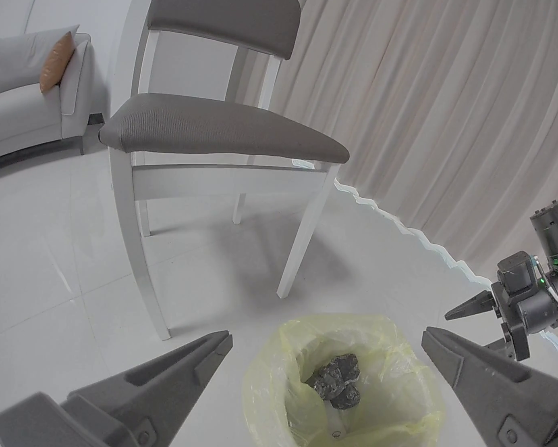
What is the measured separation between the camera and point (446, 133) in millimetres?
910

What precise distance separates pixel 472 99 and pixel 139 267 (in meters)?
1.525

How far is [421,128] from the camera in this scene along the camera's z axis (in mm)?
981

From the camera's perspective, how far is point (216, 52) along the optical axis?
1.757 metres

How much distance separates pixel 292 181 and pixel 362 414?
0.435 metres

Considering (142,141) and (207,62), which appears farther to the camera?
(207,62)

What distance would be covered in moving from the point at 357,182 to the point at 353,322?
1.293 m

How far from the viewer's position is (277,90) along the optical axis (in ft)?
5.378

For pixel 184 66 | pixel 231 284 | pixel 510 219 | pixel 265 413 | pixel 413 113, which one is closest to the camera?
pixel 265 413

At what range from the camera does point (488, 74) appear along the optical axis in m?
0.612

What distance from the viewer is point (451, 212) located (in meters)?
0.966

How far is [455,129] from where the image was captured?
2.794 ft

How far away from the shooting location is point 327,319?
0.945 ft

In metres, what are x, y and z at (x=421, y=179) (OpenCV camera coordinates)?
(0.860, -0.283, 1.073)

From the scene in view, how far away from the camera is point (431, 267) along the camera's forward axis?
0.916 metres

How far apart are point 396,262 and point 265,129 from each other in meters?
0.878

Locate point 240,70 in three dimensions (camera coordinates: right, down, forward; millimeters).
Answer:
(-462, -1575, 1916)

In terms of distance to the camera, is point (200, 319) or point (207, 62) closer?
point (200, 319)

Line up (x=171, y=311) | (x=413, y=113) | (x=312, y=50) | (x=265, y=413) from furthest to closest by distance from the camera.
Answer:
(x=312, y=50)
(x=413, y=113)
(x=171, y=311)
(x=265, y=413)

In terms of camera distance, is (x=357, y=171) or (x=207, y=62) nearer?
(x=357, y=171)

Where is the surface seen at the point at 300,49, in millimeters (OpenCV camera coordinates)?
(113, -1414, 1409)

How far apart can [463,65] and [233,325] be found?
164.0cm

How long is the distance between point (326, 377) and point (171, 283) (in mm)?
464
